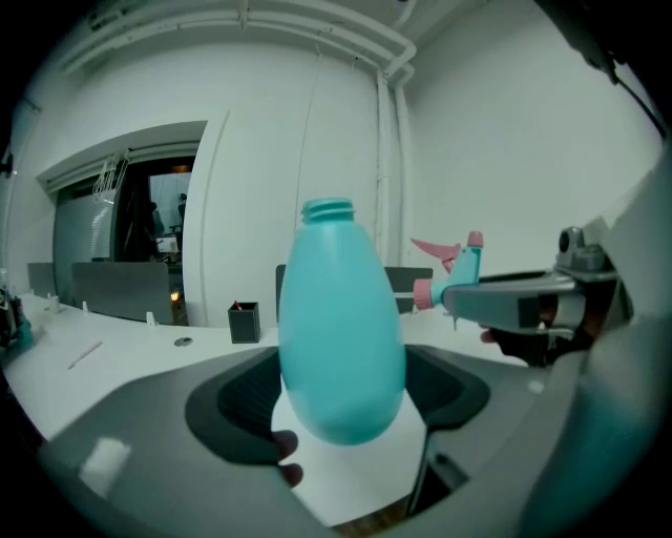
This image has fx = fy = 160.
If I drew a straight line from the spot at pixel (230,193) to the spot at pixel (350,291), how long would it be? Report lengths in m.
0.857 metres.

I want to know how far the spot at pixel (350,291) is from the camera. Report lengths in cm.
5.5 centimetres.

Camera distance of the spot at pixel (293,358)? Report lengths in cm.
6.0 centimetres.

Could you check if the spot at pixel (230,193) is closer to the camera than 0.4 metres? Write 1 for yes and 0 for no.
0

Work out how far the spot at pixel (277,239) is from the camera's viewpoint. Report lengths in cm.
75.2 centimetres.

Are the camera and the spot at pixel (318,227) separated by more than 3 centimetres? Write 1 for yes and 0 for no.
1

